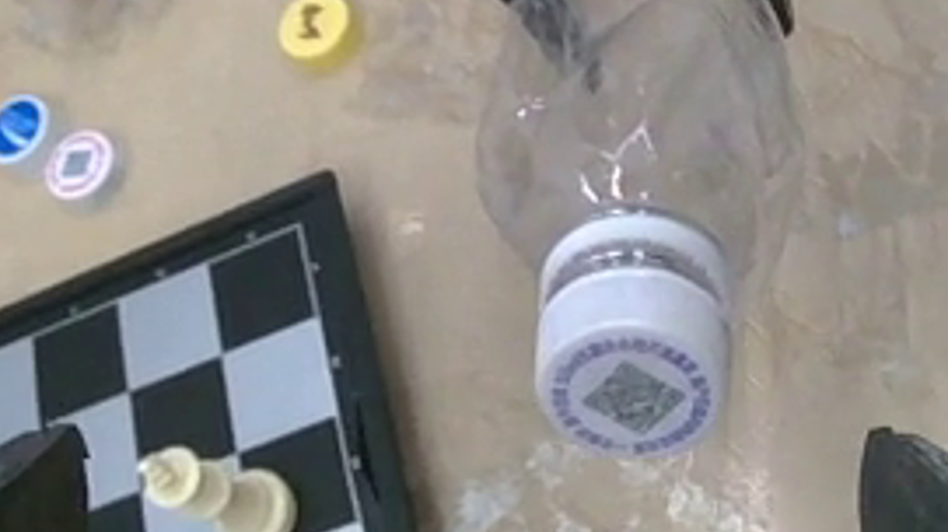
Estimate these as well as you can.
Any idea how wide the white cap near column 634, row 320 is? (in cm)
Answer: 2.8
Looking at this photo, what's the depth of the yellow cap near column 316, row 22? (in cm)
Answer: 50.5
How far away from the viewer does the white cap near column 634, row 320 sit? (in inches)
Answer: 7.7
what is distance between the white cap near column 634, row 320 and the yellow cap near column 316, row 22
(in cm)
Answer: 33.7
